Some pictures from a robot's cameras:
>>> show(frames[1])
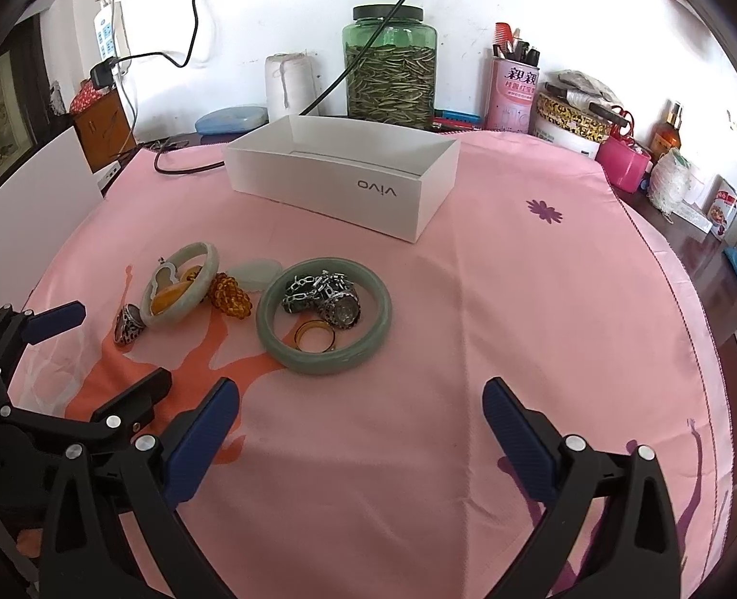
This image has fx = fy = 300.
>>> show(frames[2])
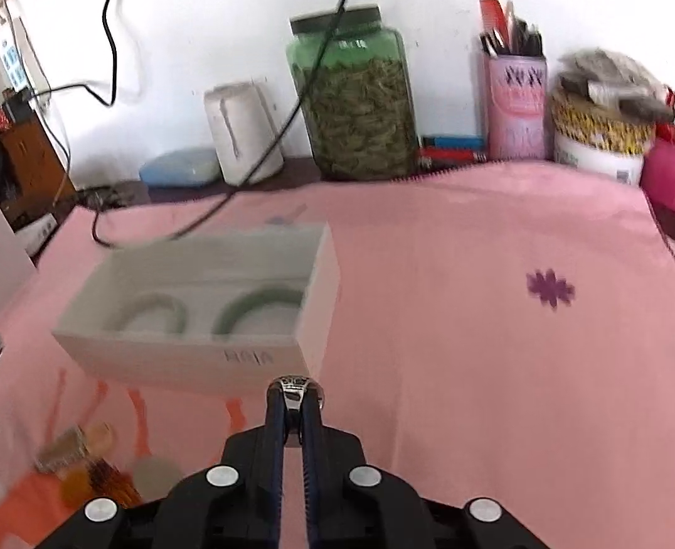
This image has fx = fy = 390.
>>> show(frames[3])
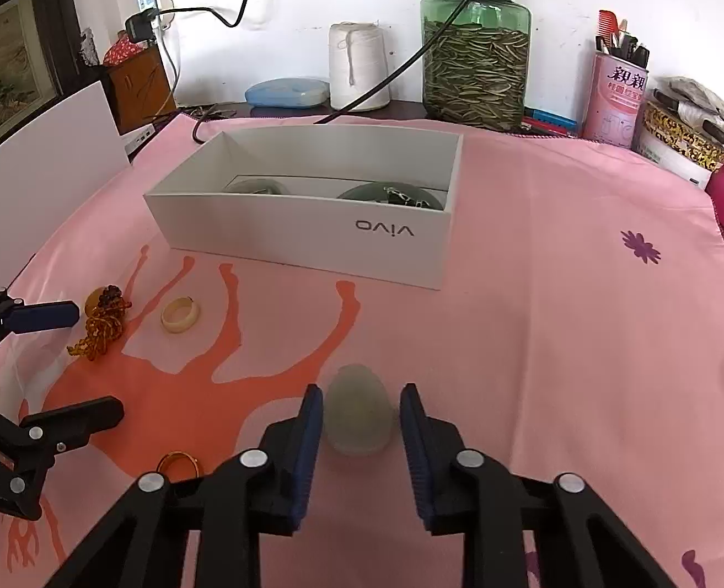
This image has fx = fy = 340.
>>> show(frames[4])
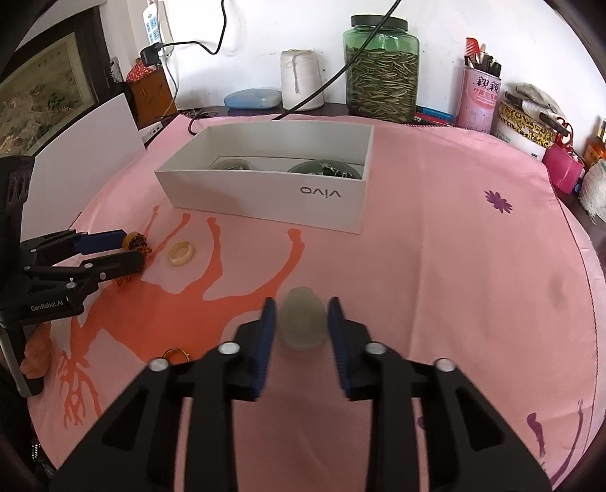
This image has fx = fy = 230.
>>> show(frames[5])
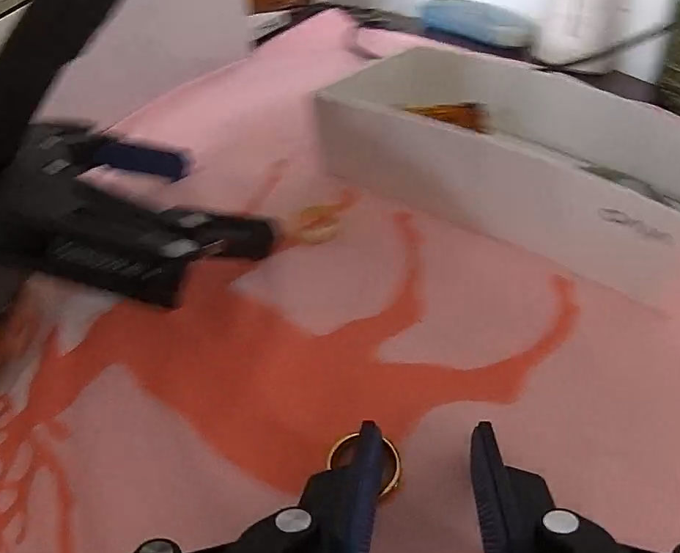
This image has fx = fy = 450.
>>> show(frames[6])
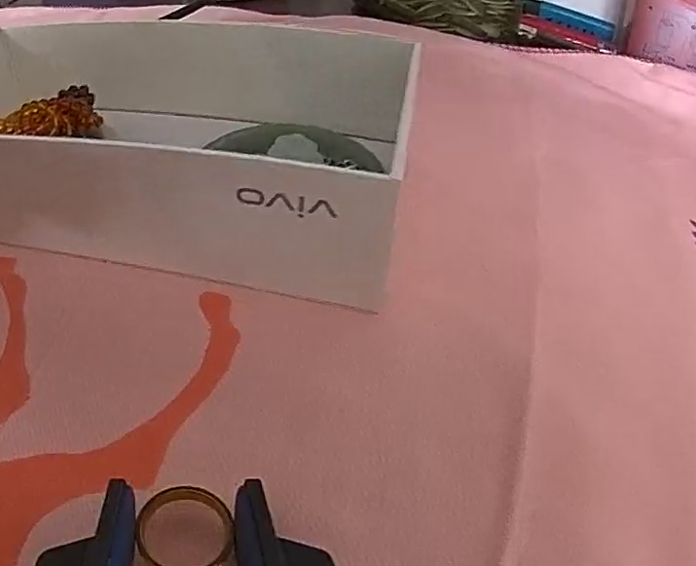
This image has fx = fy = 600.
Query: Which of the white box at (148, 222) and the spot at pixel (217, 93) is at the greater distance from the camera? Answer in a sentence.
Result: The spot at pixel (217, 93) is farther.
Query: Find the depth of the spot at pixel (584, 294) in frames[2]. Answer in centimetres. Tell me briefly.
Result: Roughly 21.6 cm.
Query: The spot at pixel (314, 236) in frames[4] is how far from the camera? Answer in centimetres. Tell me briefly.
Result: About 16.6 cm.
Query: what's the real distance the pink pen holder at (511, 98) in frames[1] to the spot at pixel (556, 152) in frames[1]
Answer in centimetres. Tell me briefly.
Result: Somewhere around 8.6 cm.
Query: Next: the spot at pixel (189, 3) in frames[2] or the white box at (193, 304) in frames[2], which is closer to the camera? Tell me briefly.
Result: The white box at (193, 304) in frames[2], it seems.
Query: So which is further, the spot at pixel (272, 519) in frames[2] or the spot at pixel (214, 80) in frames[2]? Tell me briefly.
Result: Looks like the spot at pixel (214, 80) in frames[2].
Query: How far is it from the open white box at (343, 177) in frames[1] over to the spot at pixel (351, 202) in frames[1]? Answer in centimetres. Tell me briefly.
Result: Roughly 1.9 cm.
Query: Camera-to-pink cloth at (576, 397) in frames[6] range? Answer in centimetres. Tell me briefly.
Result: Roughly 15.7 cm.
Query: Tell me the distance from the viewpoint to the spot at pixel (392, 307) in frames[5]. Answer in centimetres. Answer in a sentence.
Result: I'd say 16.4 cm.
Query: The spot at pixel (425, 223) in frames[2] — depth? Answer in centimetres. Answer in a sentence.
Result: The depth is 30.1 cm.
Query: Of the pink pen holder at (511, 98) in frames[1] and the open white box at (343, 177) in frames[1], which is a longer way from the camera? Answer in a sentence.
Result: That would be the pink pen holder.
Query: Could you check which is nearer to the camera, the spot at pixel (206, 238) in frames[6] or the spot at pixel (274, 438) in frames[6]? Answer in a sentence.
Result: The spot at pixel (274, 438) in frames[6] is closer.
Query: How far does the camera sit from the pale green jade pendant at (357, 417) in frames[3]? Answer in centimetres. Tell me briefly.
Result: 12.2 cm.
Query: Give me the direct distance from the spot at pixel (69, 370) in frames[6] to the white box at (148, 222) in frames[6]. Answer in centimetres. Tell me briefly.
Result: About 4.8 cm.
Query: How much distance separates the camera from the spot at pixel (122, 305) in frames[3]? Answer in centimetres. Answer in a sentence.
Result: I'd say 16.4 cm.
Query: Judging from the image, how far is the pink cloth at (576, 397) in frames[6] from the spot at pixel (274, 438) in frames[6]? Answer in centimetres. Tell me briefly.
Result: Around 8.4 cm.
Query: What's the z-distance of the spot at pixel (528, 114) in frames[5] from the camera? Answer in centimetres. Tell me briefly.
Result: About 22.8 cm from the camera.
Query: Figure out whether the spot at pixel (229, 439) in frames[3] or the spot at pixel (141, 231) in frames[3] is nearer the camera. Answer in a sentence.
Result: I'd say the spot at pixel (229, 439) in frames[3].
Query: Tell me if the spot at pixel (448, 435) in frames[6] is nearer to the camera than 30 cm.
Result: Yep
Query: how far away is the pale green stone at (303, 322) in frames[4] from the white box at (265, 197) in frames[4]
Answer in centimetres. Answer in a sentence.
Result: It's about 9.0 cm.
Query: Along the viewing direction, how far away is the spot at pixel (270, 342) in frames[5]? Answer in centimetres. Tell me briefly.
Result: 15.9 cm.
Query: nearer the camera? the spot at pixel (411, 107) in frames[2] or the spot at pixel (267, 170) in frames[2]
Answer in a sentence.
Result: Pretty sure it's the spot at pixel (411, 107) in frames[2].
